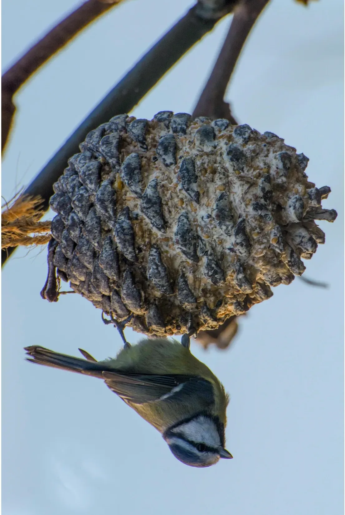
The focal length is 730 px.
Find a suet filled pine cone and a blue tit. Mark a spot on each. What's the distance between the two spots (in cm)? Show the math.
Suet filled pine cone: pixel (182, 220), depth ≈ 32.1 cm
Blue tit: pixel (161, 392), depth ≈ 38.0 cm
Difference in the image plane ≈ 8.7 cm
Depth difference = 38.0 − 32.1 = 5.9 cm
Distance = √(difference in the image plane² + depth difference²) = √(8.7² + 5.9²) = 10.5 cm
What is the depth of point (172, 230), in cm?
32.5
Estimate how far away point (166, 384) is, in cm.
37.9
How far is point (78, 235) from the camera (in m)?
0.336
